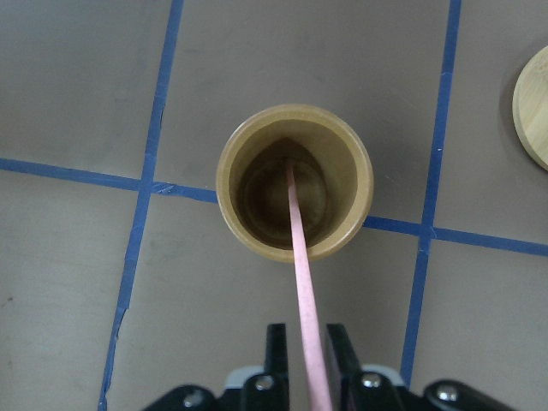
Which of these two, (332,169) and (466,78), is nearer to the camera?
(332,169)

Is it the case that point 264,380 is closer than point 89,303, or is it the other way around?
point 264,380

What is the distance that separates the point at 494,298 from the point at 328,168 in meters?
0.183

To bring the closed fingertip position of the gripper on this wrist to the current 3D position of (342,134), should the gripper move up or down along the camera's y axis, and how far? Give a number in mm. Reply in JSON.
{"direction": "up", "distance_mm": 95}

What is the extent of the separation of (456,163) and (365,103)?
9.2 centimetres

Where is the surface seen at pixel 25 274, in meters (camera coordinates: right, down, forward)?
(-0.206, 0.057, 0.326)

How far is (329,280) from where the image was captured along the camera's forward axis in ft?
1.074

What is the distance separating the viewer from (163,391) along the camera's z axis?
0.322 m

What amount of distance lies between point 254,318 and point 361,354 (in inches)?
3.62

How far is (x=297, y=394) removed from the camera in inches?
12.71

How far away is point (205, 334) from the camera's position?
0.325 metres

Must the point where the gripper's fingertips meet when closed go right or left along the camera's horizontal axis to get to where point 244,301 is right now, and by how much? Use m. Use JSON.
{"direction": "left", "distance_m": 0.037}

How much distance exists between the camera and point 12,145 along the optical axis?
331mm

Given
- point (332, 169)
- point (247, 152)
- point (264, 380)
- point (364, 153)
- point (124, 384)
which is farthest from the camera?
point (124, 384)

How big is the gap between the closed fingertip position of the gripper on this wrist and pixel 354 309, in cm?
17.7

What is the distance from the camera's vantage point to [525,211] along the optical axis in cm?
33.2

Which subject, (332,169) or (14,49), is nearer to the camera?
(332,169)

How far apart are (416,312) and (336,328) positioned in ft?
0.659

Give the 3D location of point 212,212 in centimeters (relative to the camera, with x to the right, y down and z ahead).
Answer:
(-5.2, 0.6, 33.0)

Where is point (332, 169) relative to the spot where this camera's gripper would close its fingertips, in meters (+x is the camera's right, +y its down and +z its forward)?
(0.027, -0.082, 0.112)

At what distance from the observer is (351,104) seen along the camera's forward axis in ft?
1.102

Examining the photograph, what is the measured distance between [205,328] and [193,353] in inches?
0.88

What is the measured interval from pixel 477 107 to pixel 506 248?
12.1 cm

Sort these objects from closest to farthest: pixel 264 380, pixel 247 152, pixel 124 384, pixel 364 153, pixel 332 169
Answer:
pixel 264 380 < pixel 364 153 < pixel 247 152 < pixel 332 169 < pixel 124 384

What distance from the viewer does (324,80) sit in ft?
1.105

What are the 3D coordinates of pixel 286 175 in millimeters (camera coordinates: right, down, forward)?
(8, -22, 298)

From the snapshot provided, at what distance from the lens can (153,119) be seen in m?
0.333
